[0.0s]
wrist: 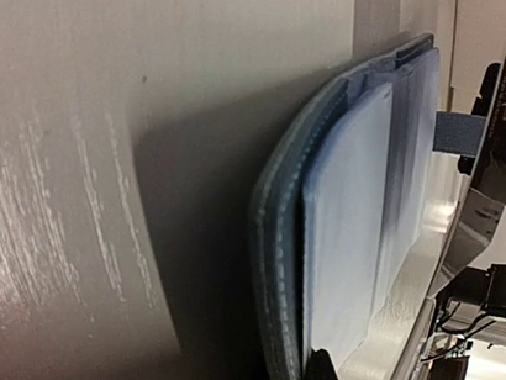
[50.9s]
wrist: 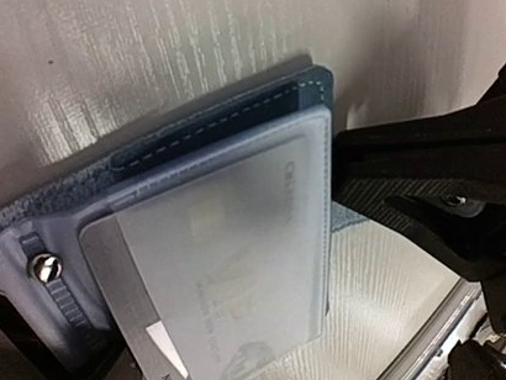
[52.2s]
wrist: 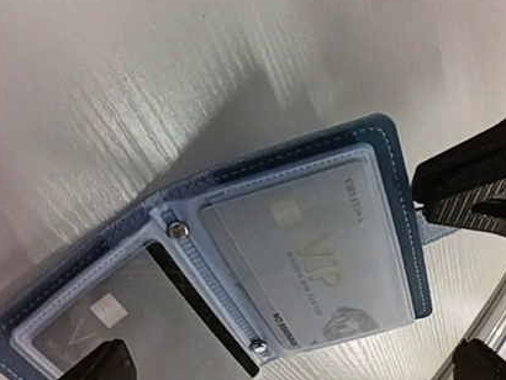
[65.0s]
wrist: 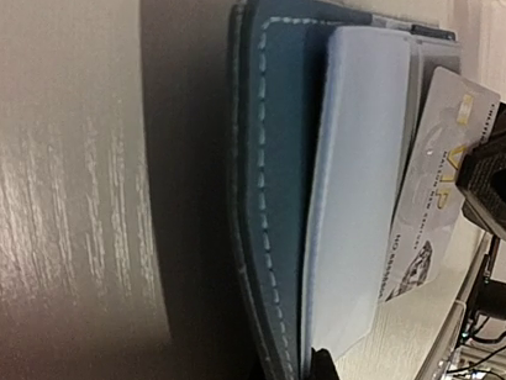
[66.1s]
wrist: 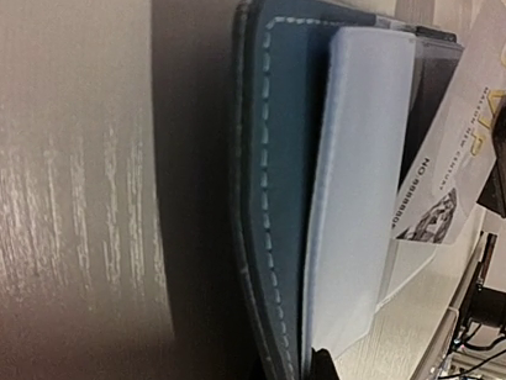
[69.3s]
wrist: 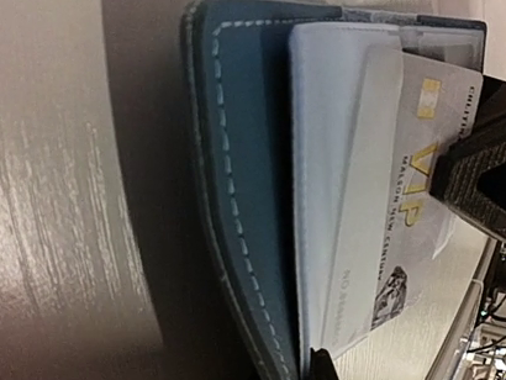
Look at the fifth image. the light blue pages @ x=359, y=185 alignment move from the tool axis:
0.014 m to the right; 0.045 m up
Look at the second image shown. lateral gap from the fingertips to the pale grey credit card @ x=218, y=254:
0.018 m to the left
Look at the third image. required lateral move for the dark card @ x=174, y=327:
left
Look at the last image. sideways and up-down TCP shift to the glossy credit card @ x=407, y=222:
0.036 m to the right; 0.013 m up
